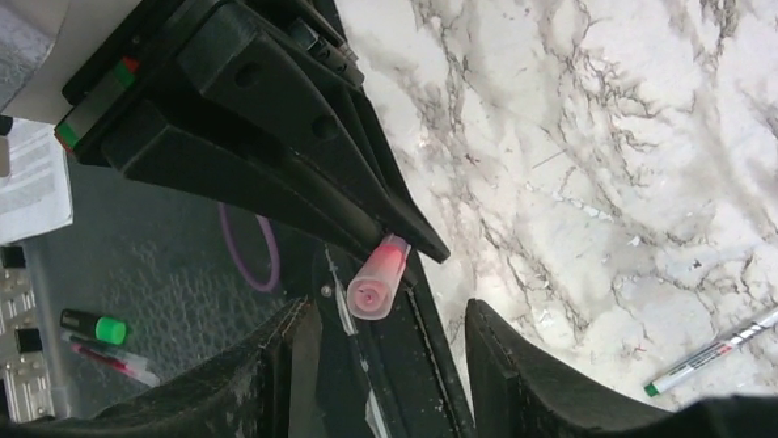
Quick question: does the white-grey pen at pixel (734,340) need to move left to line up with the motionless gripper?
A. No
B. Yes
B. Yes
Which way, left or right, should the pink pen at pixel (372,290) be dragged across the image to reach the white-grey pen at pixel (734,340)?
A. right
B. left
A. right
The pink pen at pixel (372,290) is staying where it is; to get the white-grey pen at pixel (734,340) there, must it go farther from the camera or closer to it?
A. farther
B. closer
B. closer
